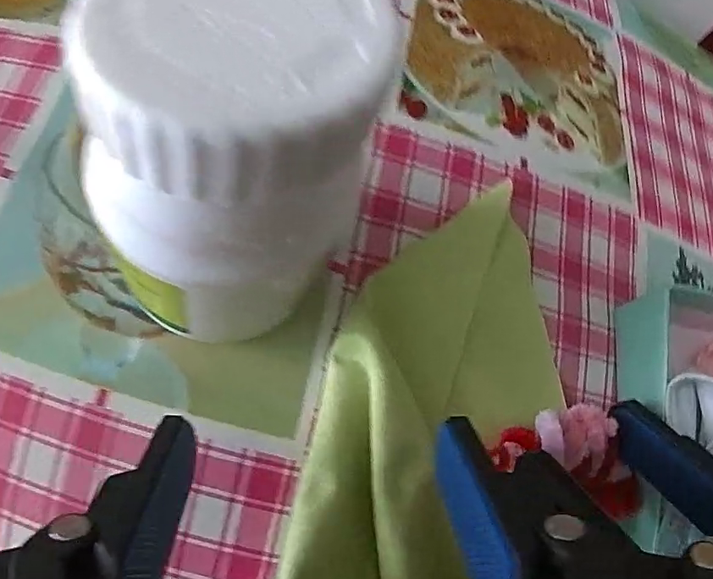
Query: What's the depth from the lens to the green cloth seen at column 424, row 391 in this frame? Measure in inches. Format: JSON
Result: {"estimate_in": 6.1}
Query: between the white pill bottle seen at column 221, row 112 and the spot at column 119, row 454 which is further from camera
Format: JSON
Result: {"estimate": "spot at column 119, row 454"}
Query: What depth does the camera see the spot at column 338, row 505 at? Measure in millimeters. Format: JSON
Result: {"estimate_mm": 127}
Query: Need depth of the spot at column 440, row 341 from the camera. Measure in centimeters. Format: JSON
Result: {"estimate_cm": 16.1}
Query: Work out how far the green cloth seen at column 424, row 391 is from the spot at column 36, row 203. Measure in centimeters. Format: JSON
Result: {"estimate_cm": 13.7}
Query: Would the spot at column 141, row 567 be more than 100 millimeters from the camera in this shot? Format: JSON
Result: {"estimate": false}
